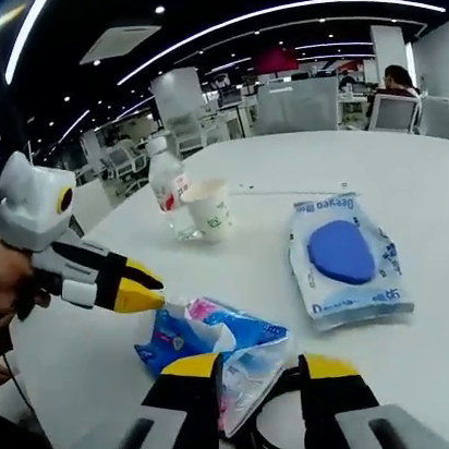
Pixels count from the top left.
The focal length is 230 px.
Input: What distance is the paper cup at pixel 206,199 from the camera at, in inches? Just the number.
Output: 12.4
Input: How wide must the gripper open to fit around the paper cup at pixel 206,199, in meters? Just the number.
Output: 0.059
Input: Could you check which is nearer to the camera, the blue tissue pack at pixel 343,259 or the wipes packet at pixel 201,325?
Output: wipes packet
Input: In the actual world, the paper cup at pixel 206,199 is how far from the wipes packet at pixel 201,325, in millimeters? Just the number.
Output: 200
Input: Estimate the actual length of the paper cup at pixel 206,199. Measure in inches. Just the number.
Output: 3.9
